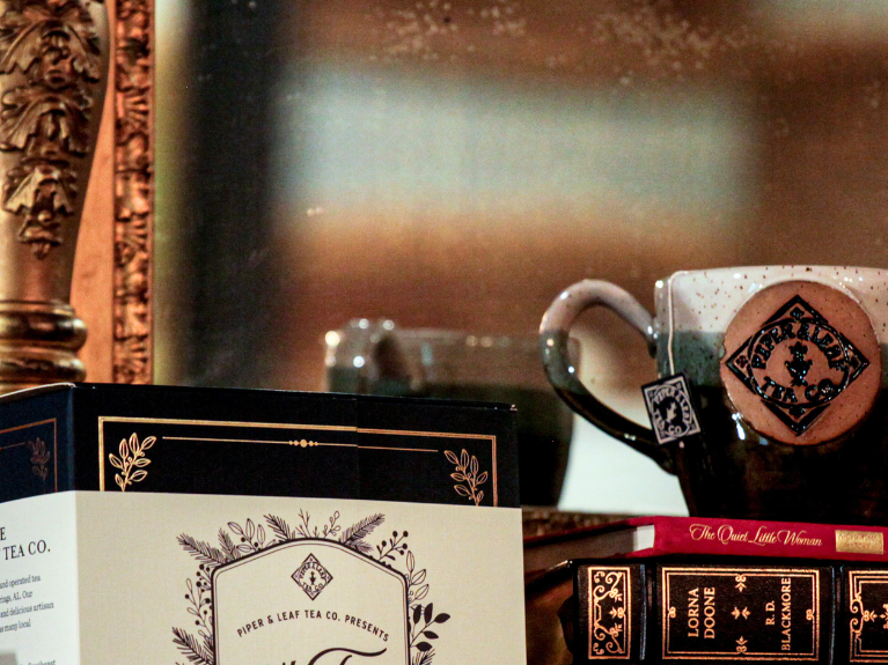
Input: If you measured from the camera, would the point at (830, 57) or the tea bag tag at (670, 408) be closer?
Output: The tea bag tag at (670, 408), by the look of it.
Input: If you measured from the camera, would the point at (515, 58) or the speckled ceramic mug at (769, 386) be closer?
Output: The speckled ceramic mug at (769, 386), by the look of it.
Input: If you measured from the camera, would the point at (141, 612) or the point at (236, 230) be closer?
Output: The point at (141, 612), by the look of it.
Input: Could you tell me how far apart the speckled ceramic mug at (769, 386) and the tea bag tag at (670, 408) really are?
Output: Around 42mm, point to point.
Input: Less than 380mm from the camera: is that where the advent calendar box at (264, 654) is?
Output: Nope.
